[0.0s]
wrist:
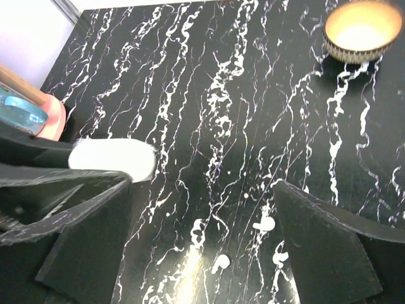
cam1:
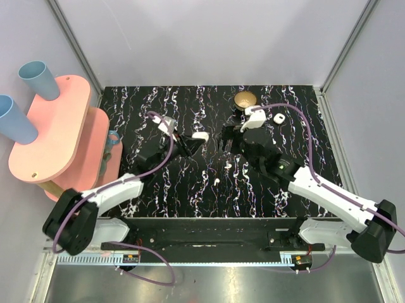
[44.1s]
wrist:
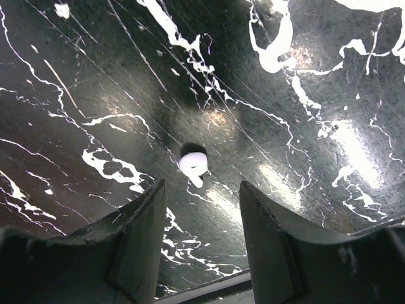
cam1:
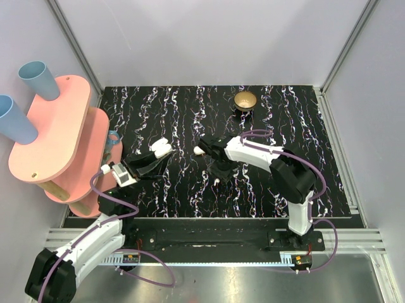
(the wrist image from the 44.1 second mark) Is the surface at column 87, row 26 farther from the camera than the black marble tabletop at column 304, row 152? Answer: no
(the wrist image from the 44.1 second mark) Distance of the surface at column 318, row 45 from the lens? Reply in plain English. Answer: Close to 11.9 cm.
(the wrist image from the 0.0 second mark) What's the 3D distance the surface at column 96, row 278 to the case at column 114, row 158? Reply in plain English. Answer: 11.2 cm
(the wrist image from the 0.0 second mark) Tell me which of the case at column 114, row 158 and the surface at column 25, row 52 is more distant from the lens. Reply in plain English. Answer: The farther one is the surface at column 25, row 52.
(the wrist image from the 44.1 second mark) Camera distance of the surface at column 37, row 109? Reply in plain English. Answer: About 14.5 cm.
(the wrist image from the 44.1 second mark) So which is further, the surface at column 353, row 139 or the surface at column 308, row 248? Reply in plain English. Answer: I think the surface at column 353, row 139.
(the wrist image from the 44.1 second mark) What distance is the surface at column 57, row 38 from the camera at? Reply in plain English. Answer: 12.0 cm, roughly.
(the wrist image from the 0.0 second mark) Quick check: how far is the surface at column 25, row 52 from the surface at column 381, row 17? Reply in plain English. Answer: It comes to 79.5 cm.
